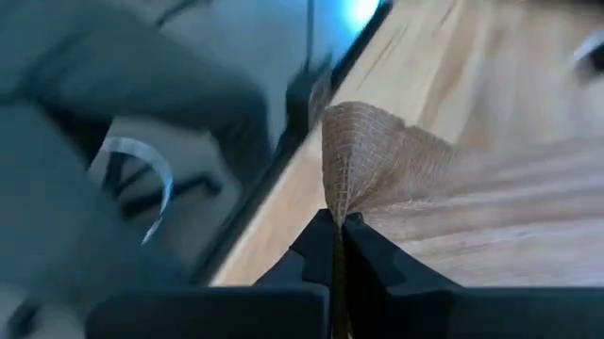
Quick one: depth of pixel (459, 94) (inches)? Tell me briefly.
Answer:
Looks like 13.7 in.
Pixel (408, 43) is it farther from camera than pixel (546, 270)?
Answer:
Yes.
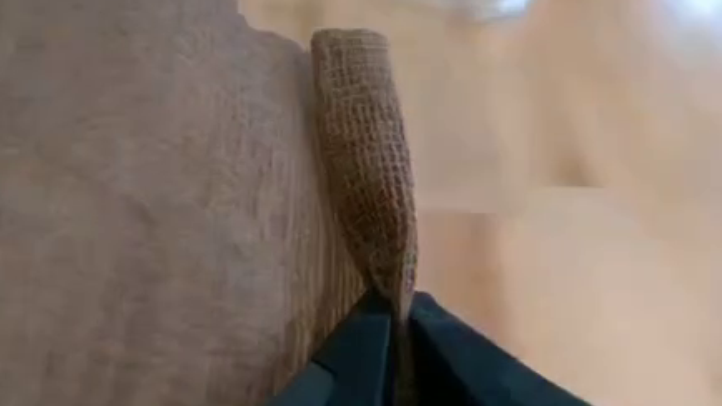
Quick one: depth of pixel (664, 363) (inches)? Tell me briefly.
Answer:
Looks like 7.8 in.
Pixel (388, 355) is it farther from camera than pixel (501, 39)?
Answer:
No.
